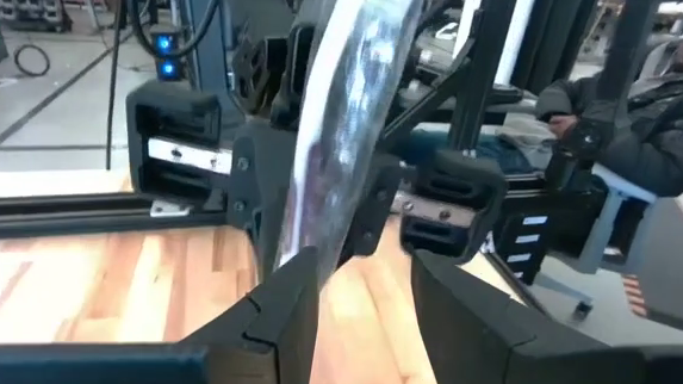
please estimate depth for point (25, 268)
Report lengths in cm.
Estimated at 43.8 cm.
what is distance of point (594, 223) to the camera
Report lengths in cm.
117.8 cm or so.
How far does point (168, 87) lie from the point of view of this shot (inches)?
About 7.5 in.
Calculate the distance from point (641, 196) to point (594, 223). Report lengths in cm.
Close to 14.8 cm.
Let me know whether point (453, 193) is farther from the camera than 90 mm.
Yes.
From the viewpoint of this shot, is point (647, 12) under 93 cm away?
Yes.
